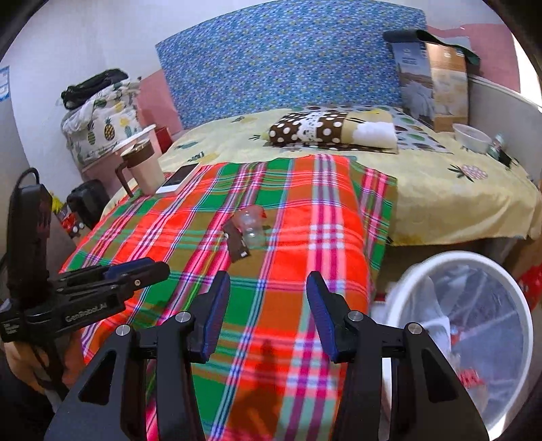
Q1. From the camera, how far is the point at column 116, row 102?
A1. 80.9 centimetres

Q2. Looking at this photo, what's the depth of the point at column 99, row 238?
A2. 37.4 centimetres

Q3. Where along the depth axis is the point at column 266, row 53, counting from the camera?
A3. 99.1 centimetres

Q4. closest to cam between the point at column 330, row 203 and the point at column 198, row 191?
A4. the point at column 330, row 203

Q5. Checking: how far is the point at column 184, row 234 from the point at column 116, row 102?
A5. 112.3 centimetres

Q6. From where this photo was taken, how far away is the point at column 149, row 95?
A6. 123.7 centimetres

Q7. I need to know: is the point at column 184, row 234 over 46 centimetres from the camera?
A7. no

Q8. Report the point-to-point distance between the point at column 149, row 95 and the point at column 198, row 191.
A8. 149.4 centimetres

